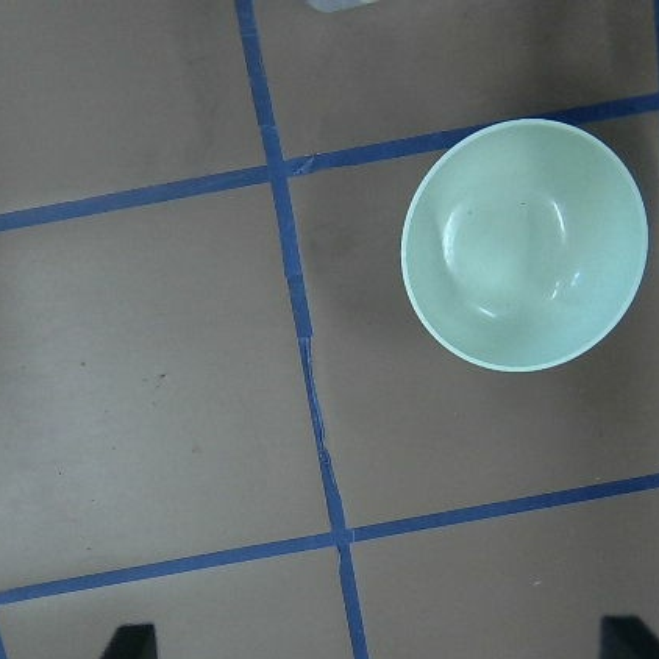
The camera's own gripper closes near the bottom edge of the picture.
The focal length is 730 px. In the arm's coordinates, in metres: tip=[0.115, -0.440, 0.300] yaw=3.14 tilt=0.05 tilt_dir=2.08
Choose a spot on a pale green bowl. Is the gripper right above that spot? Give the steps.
Pale green bowl: at (523, 242)
Going straight down, the gripper lands at: (328, 390)
Gap right in the picture ≈ 0.122 m
Gap up in the picture ≈ 0.090 m
Picture right, in the arm's axes = (cos(yaw), sin(yaw)) = (cos(3.14), sin(3.14)) = (-1.000, 0.002)
Picture up, in the arm's axes = (-sin(yaw), cos(yaw)) = (-0.002, -1.000)
Move = gap right × picture right + gap up × picture up = 0.122 × (-1.000, 0.002) + 0.090 × (-0.002, -1.000) = (-0.122, -0.090) m
New position = tip + move = (0.115, -0.440) + (-0.122, -0.090) = (-0.007, -0.530) m
Distance to move = √((-0.122)² + (-0.090)²) = 0.152 m
Lined up (within 0.02 m)? 0.152 ≥ 0.02, so no
